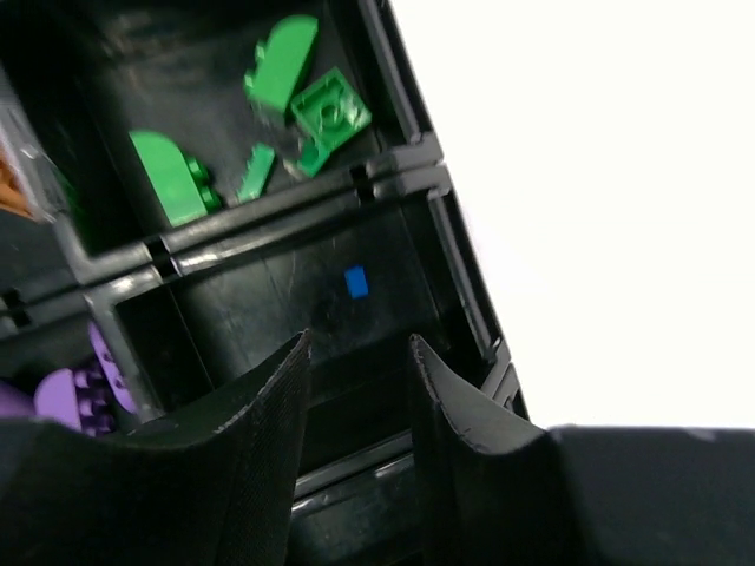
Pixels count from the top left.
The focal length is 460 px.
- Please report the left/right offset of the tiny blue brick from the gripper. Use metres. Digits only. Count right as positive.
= -0.007
